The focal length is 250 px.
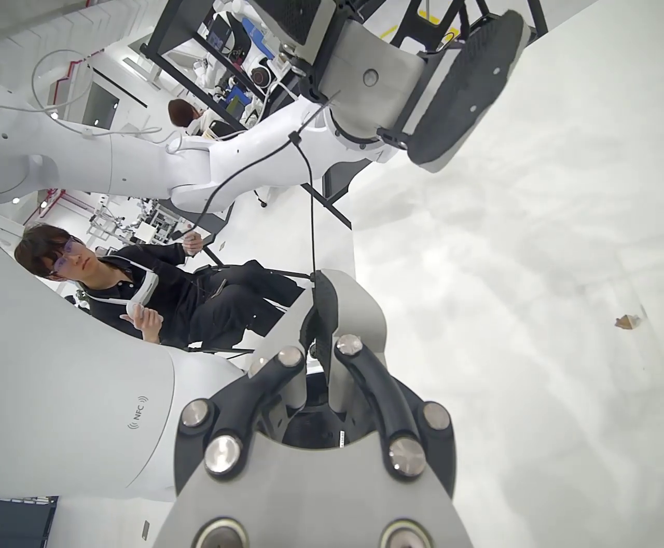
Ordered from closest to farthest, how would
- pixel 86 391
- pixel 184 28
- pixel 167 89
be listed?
1. pixel 86 391
2. pixel 184 28
3. pixel 167 89

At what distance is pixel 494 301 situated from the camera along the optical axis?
9.48 inches

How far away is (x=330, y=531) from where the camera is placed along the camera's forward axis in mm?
47

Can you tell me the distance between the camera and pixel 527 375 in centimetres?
20.0

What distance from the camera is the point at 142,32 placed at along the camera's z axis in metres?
3.493

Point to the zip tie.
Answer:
(311, 208)

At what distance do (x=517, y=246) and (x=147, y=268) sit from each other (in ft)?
3.976

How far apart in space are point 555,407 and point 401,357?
14.0 centimetres

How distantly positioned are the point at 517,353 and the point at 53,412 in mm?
453

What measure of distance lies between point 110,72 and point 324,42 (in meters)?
5.587

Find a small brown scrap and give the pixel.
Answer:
(627, 321)

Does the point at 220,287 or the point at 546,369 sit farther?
the point at 220,287

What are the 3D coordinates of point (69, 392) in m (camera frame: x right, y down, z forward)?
(-0.271, 0.123, 0.253)

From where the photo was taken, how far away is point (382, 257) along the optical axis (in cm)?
37.0

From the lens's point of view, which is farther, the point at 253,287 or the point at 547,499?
the point at 253,287

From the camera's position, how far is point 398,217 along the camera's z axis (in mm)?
379

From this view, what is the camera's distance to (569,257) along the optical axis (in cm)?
20.9

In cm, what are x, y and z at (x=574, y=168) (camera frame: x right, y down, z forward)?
(25.4, -10.9, 23.0)

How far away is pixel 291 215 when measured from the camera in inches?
83.13
